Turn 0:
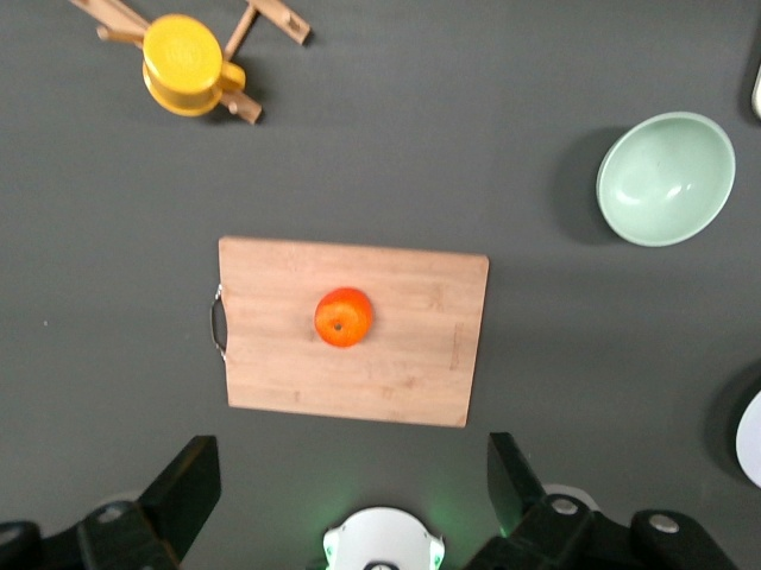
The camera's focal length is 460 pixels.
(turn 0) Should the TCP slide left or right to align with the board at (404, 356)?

Right.

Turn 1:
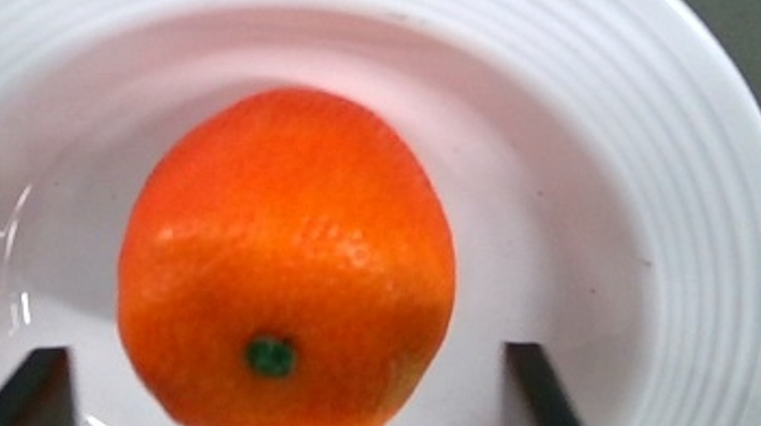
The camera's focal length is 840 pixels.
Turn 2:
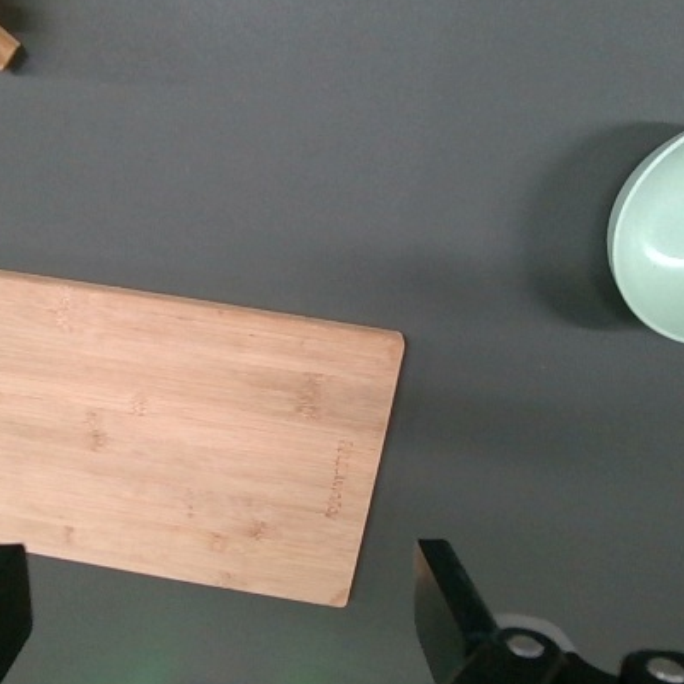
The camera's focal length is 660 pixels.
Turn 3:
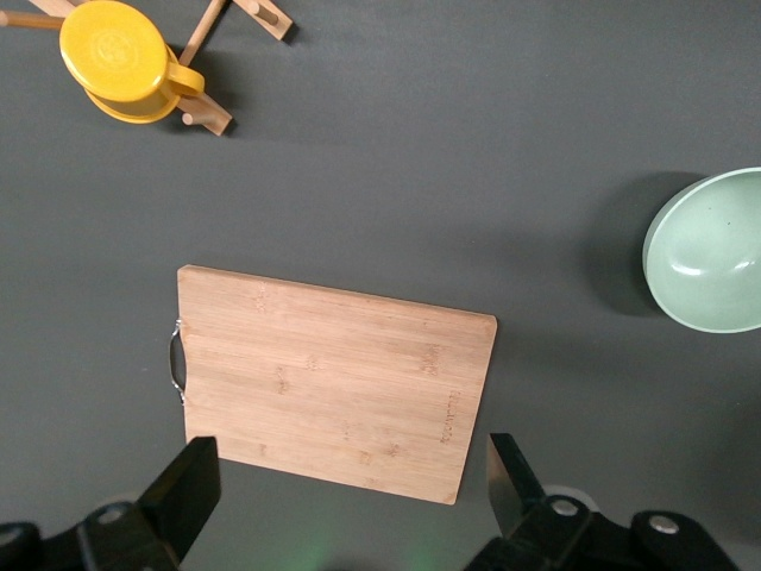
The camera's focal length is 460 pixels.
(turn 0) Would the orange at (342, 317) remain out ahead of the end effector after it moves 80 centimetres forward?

No.

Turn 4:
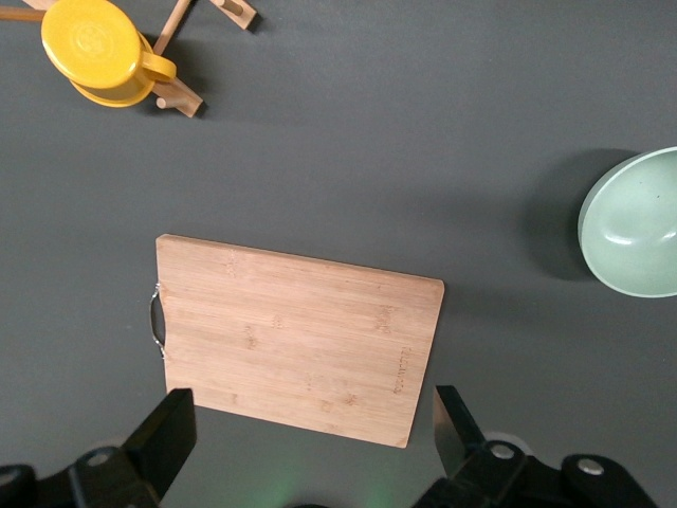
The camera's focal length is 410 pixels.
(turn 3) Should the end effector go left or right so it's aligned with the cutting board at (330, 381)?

Left.

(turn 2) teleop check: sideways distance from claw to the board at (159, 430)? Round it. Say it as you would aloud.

Seven centimetres left.

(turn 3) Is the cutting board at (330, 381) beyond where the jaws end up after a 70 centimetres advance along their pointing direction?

No.

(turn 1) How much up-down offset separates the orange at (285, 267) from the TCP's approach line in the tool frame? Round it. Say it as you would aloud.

Four centimetres up.

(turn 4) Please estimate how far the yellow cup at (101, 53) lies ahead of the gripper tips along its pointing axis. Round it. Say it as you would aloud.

Seventeen centimetres.

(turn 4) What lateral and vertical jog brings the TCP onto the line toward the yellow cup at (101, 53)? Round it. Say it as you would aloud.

Eighteen centimetres left, twenty-one centimetres up.

